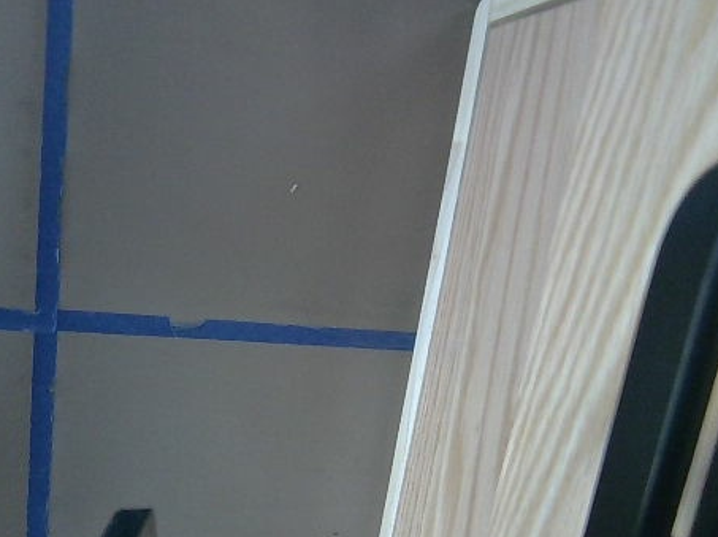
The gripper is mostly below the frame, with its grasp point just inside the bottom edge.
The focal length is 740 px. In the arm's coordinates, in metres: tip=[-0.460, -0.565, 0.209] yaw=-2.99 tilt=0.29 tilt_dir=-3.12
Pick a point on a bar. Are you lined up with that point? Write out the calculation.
Bar: pixel (644, 495)
Spot straight below the gripper: (231, 330)
Gap right in the picture ≈ 0.027 m
Gap up in the picture ≈ 0.026 m (measured in the arm's xy plane; from this camera angle, the point appears below the landing spot)
Picture right, in the arm's axes = (cos(yaw), sin(yaw)) = (cos(-2.99), sin(-2.99)) = (-0.989, -0.151)
Picture up, in the arm's axes = (-sin(yaw), cos(yaw)) = (0.151, -0.989)
Move = gap right × picture right + gap up × picture up = 0.027 × (-0.989, -0.151) + 0.026 × (0.151, -0.989) = (-0.023, -0.030) m
Target = tip + move = (-0.460, -0.565) + (-0.023, -0.030) = (-0.483, -0.595) m
Distance to move = √((-0.023)² + (-0.030)²) = 0.038 m
Lined up (within 0.02 m)? 0.038 ≥ 0.02, so no
